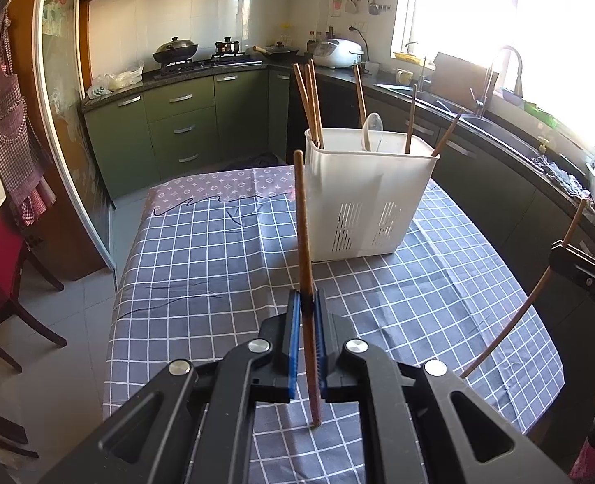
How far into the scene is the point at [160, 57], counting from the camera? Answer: Looks like 114.3 centimetres.
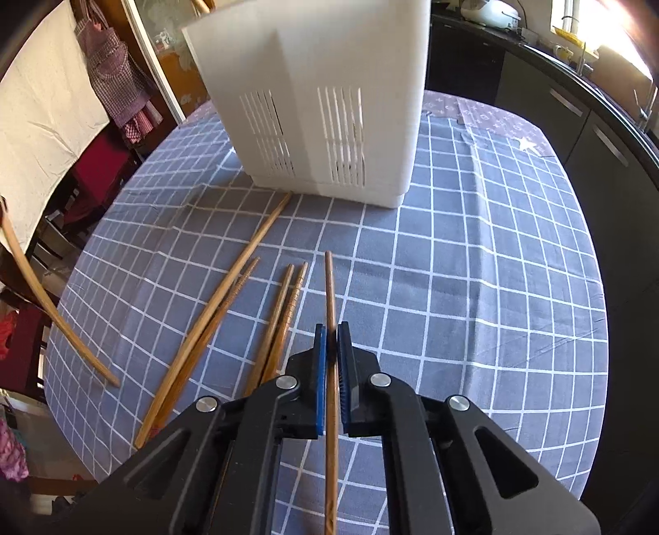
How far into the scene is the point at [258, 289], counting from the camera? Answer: Looks like 16.7 centimetres.
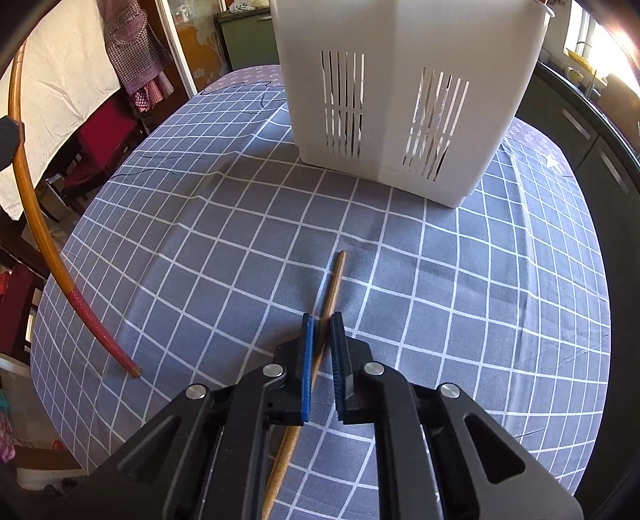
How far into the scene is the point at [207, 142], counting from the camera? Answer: Looks like 21.6 centimetres.
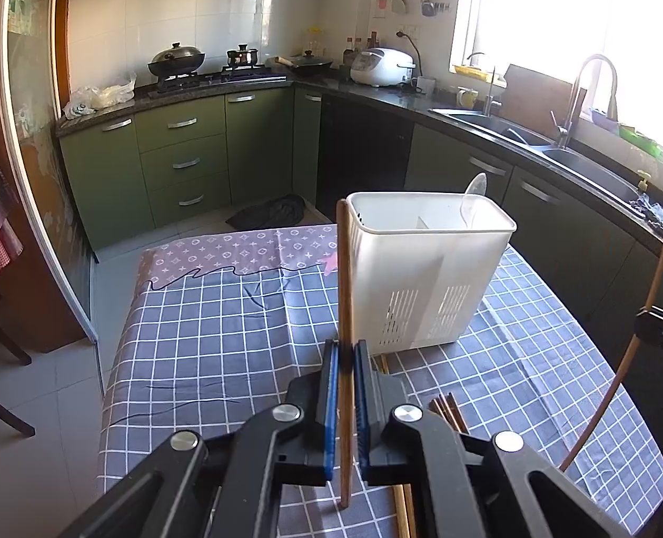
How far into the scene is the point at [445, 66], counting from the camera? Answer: Looks like 135.9 centimetres.
